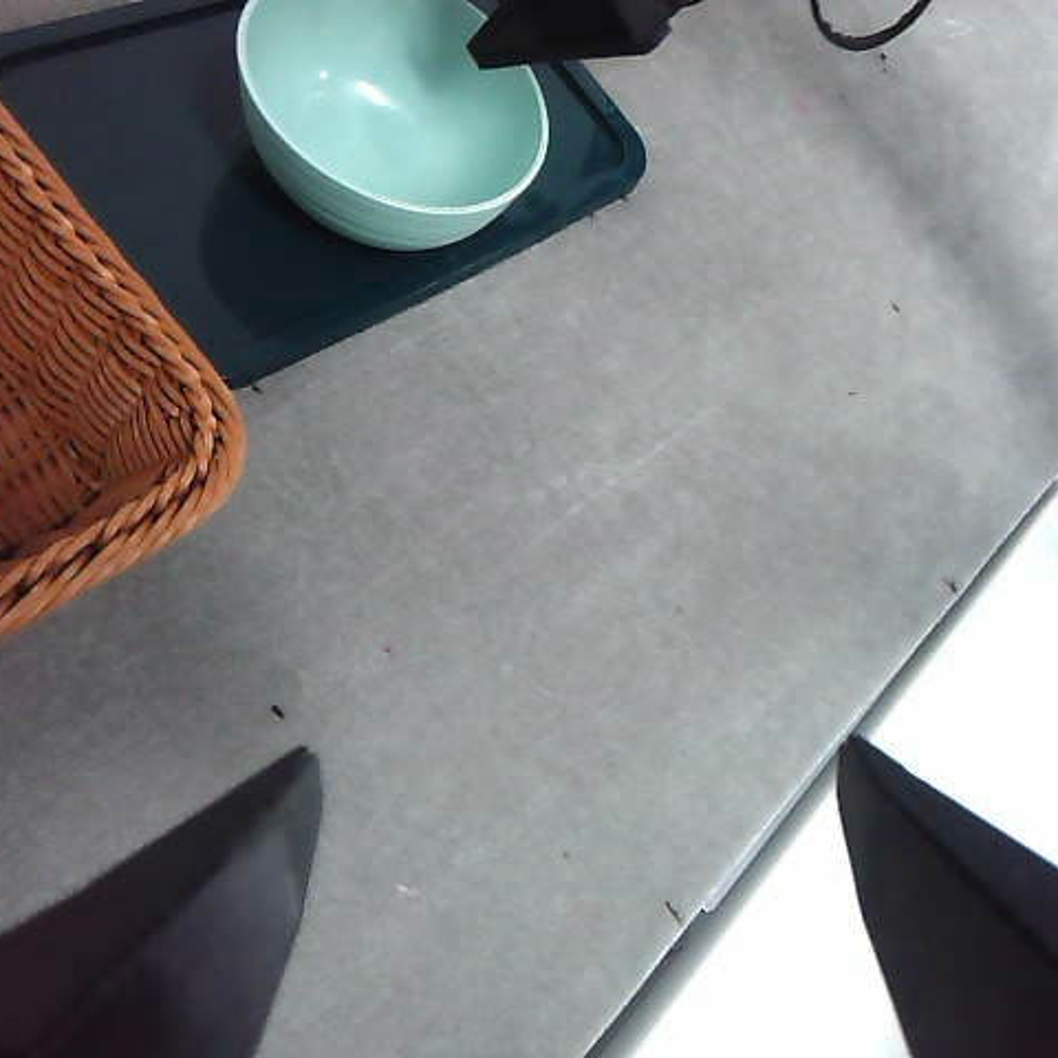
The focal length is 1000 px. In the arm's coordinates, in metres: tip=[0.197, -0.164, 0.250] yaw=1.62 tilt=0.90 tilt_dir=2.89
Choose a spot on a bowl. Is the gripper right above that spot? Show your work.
Bowl: at (393, 122)
Spot straight below the gripper: (328, 953)
Error right in the image ≈ -0.013 m (measured in the arm's xy plane; from this camera angle, the point appears right of the landing spot)
Error up in the image ≈ 0.335 m
Image right, in the arm's axes = (cos(yaw), sin(yaw)) = (cos(1.62), sin(1.62)) = (-0.049, 0.999)
Image up, in the arm's axes = (-sin(yaw), cos(yaw)) = (-0.999, -0.049)
Move = error right × image right + error up × image up = -0.013 × (-0.049, 0.999) + 0.335 × (-0.999, -0.049) = (-0.334, -0.029) m
Goal = tip + move = (0.197, -0.164) + (-0.334, -0.029) = (-0.137, -0.193) m
Length of the move = √((-0.334)² + (-0.029)²) = 0.335 m
Lined up (within 0.02 m)? 0.335 ≥ 0.02, so no
